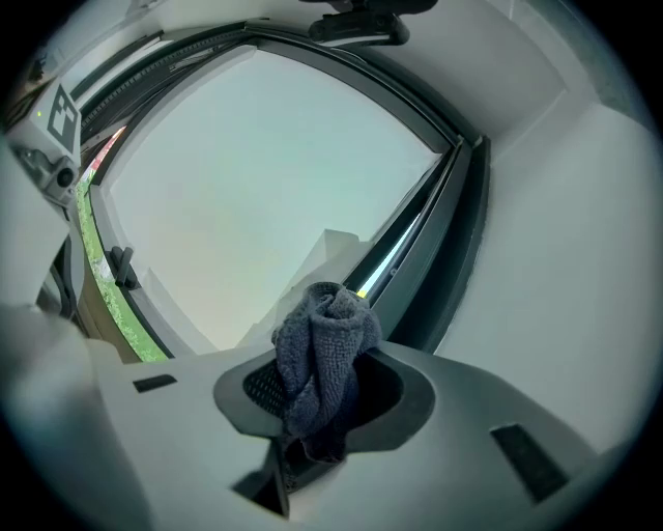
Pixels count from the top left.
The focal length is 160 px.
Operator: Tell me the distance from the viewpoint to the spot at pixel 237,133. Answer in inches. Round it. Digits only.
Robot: 10
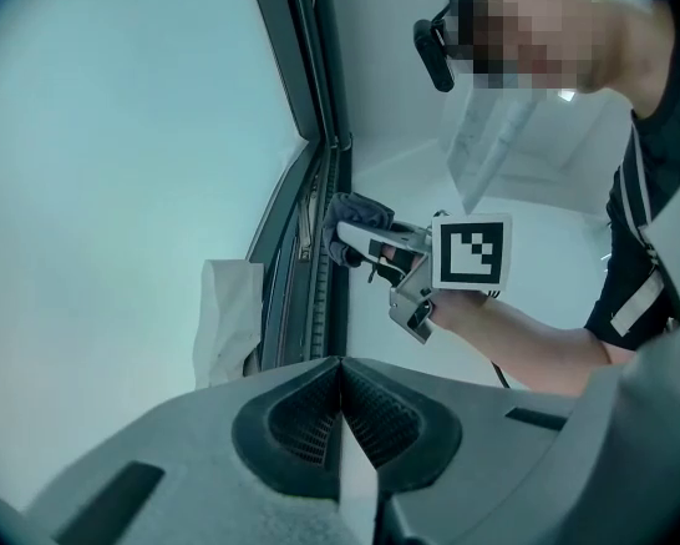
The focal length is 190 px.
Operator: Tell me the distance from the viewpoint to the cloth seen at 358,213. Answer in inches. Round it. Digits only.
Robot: 9
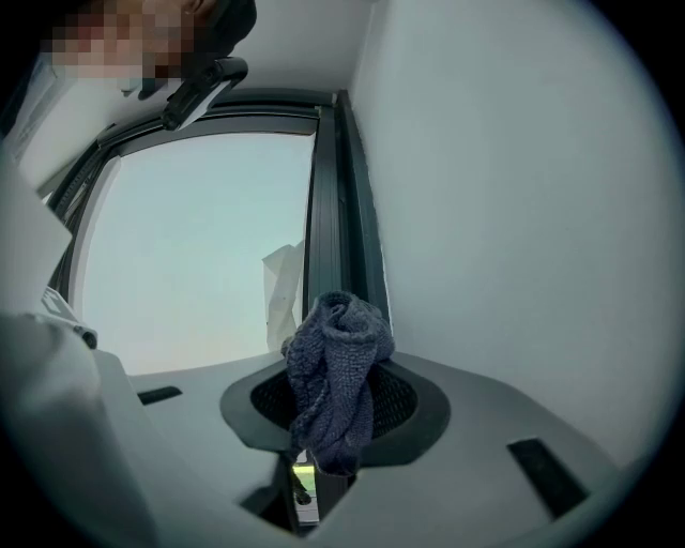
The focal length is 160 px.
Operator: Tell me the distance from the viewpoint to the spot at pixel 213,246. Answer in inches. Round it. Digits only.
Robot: 11
